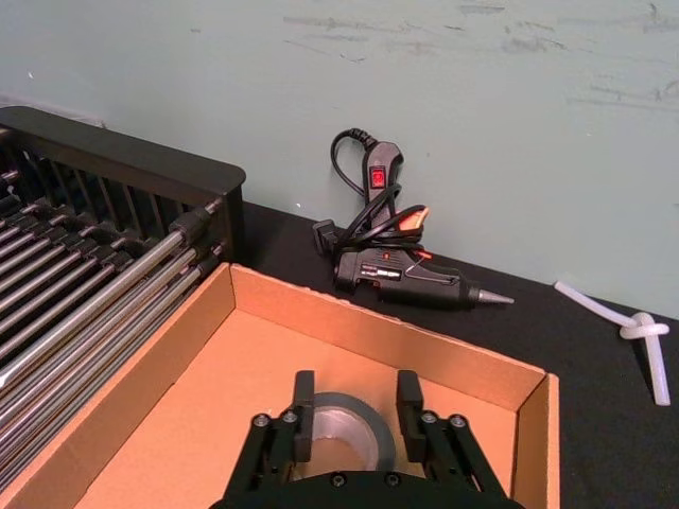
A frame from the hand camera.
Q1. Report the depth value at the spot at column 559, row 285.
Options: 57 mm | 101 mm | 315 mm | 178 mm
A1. 315 mm

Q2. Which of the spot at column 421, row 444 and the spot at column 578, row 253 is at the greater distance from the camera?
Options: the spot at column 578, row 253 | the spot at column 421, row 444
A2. the spot at column 578, row 253

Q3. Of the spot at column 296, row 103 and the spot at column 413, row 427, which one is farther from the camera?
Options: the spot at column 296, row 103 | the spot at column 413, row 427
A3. the spot at column 296, row 103

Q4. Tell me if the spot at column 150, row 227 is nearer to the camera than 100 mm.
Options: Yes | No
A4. No

